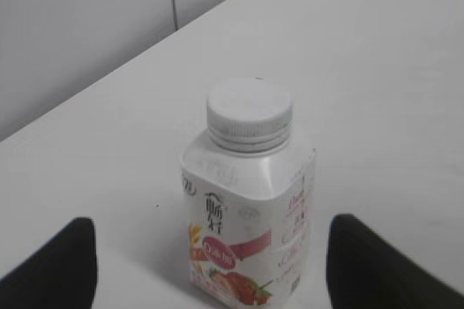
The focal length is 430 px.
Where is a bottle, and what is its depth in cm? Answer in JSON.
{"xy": [250, 232], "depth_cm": 19.7}
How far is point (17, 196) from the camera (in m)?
0.339
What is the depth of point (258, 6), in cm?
61.4
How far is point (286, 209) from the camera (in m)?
0.197
